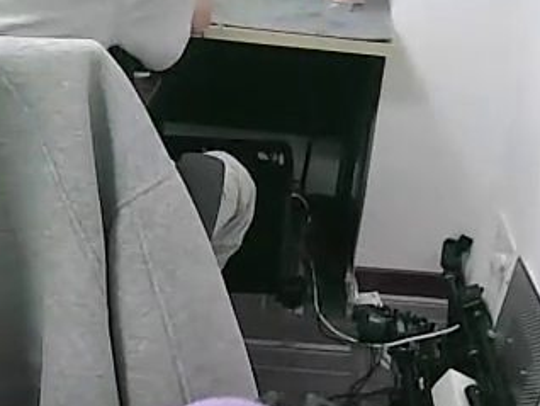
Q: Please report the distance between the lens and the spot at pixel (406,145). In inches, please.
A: about 71.4 inches
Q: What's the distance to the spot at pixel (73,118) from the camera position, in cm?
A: about 60.2 centimeters
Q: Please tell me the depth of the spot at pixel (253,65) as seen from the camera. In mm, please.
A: about 1809 millimeters
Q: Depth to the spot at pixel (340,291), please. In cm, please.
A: about 199.9 centimeters
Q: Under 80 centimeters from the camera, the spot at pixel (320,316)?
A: no
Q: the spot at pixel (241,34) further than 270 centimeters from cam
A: no
